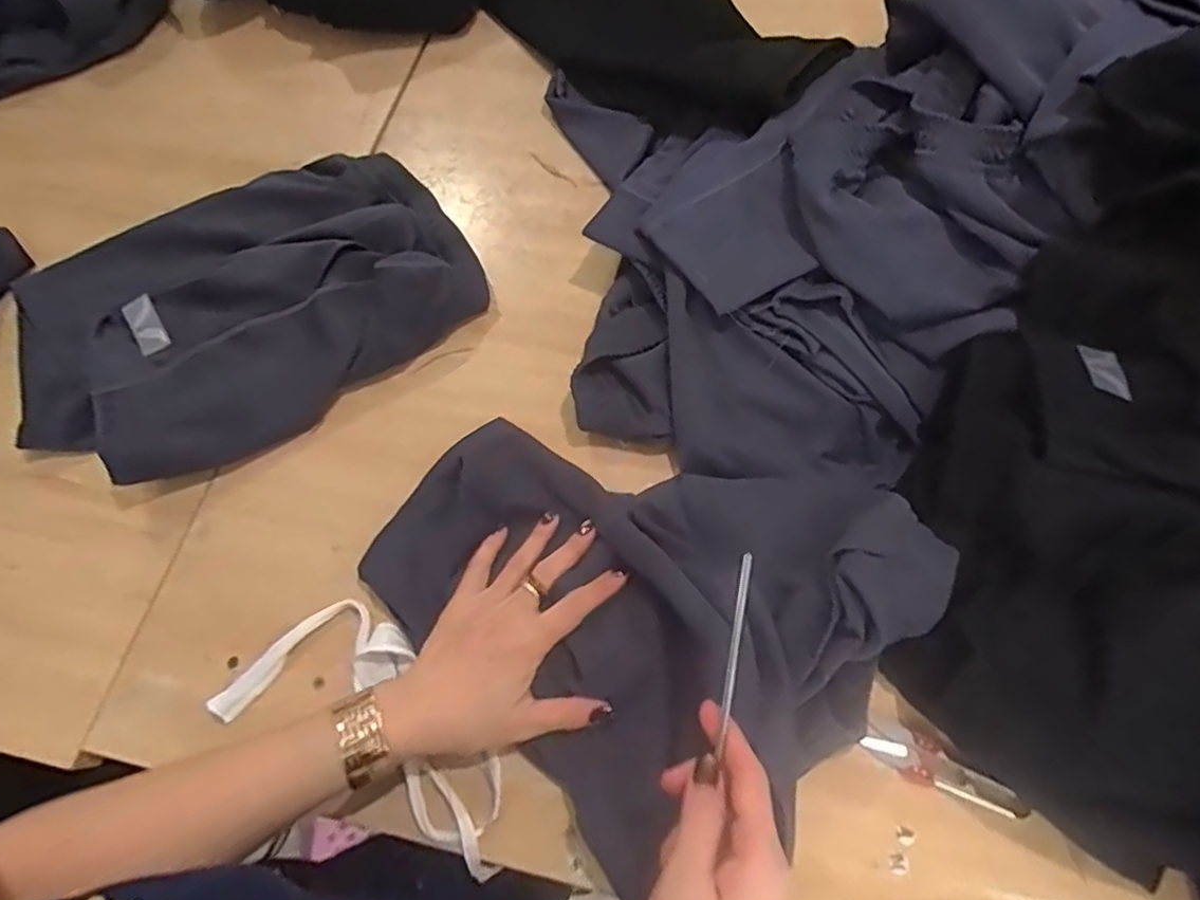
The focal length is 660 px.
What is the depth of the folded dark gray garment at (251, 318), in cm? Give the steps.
Edges: (16, 440), (467, 242)
Real span ≈ 43.4 cm
Span in pixels = √((467 - 16)² + (440 - 242)²) = 493 px
Depth = focal length × real span / span in pixels = 660 × 43.4 / 493 = 58.1 cm
